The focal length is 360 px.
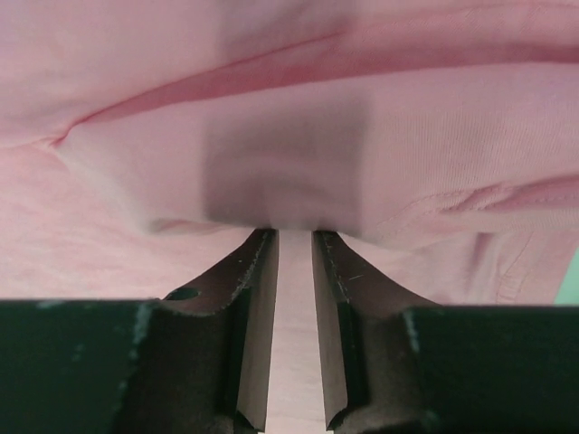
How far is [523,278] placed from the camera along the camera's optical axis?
0.509ft

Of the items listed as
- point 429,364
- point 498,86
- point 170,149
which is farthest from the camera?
point 170,149

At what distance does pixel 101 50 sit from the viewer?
0.120 metres

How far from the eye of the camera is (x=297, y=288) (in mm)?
178

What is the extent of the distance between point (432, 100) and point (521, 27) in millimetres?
30

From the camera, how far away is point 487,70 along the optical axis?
97 millimetres

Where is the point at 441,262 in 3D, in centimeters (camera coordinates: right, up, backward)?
(6.7, -1.9, -15.9)

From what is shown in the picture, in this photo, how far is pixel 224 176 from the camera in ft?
0.422

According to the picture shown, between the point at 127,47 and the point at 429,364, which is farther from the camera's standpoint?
the point at 127,47

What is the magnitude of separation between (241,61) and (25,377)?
0.111m

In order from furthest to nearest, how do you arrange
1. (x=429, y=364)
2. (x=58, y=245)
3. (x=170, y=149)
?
(x=58, y=245)
(x=170, y=149)
(x=429, y=364)

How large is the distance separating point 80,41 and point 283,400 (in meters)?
0.218

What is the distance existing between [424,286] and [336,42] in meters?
0.116

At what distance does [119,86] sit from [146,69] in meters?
0.013

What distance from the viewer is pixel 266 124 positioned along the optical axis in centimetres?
11.7

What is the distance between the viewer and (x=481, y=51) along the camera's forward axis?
0.329 ft

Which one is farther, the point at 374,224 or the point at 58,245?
the point at 58,245

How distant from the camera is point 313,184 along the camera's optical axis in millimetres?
128

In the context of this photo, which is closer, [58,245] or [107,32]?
[107,32]

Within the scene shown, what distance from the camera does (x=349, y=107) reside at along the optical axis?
10.9 centimetres

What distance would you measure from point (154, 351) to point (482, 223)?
12.1 cm

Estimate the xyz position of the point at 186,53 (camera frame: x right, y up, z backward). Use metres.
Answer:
(-0.036, 0.056, -0.119)

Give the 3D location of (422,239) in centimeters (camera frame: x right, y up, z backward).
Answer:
(5.1, -0.8, -13.9)
